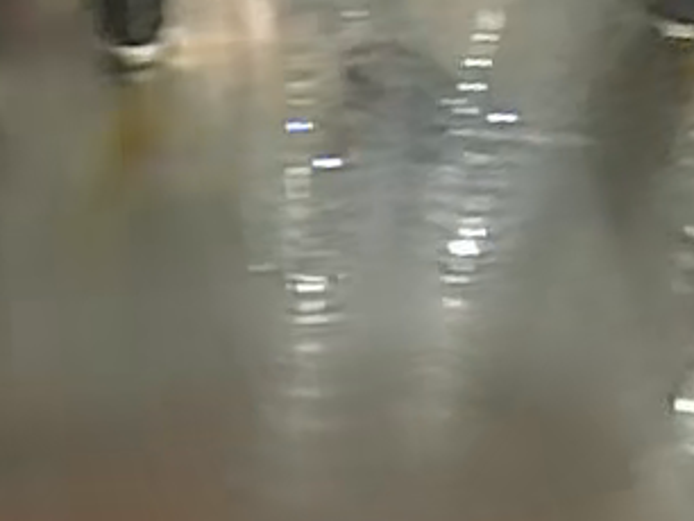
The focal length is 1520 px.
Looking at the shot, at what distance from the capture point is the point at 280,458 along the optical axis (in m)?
0.68

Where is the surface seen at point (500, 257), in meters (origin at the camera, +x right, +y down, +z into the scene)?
(0.065, -0.002, 0.664)

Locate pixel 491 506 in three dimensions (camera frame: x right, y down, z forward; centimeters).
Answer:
(6.3, 10.8, 68.6)

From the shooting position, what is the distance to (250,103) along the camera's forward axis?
68.7 centimetres

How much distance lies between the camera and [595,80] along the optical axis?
0.74 m

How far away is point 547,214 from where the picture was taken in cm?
66.0

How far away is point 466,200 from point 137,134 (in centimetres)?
15.5

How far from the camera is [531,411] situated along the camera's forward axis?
679mm

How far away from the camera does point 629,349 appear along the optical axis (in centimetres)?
66.8

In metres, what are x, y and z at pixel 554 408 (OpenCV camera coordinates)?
(0.090, 0.064, 0.677)

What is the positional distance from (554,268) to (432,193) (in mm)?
62

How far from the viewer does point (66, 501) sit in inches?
26.02

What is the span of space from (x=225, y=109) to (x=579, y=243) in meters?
0.17

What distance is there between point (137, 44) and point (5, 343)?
0.14 meters

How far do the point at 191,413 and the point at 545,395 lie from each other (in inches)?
6.15

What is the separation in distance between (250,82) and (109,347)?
0.14 m

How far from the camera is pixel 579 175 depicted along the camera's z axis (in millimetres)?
656

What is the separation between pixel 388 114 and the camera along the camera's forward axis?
0.69 meters
